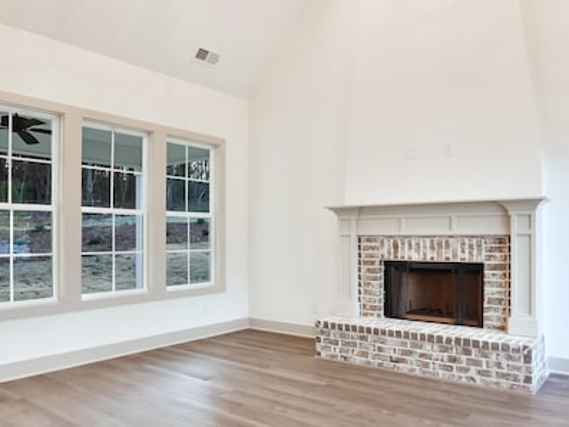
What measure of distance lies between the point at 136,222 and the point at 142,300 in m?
0.82

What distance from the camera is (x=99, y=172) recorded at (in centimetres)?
509

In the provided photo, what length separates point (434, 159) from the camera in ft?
14.1

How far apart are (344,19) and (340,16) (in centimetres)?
7

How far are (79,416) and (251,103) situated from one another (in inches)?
162

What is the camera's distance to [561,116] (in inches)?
151

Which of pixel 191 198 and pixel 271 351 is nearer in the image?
pixel 271 351

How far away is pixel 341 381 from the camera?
3.89m

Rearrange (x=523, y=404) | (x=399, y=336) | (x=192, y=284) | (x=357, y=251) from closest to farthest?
(x=523, y=404) → (x=399, y=336) → (x=357, y=251) → (x=192, y=284)

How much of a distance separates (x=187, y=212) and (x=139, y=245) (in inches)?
26.6

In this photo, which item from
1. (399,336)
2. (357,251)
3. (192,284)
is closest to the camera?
(399,336)

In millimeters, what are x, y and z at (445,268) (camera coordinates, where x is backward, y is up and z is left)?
(-4412, -519, -1509)

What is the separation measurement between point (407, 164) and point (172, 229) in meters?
2.78

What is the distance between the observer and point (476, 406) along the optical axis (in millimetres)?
3215

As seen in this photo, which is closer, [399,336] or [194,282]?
[399,336]

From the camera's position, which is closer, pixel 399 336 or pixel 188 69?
pixel 399 336

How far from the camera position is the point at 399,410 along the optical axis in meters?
3.20

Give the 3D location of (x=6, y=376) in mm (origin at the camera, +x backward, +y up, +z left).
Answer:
(-4287, -1336, 2251)

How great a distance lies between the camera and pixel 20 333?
4.42m

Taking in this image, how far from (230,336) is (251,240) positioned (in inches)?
47.3

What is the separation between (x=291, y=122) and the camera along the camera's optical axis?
582 centimetres

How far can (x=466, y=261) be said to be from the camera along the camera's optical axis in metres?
4.17

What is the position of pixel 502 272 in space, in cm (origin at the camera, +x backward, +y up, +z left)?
(-397, -51, -187)
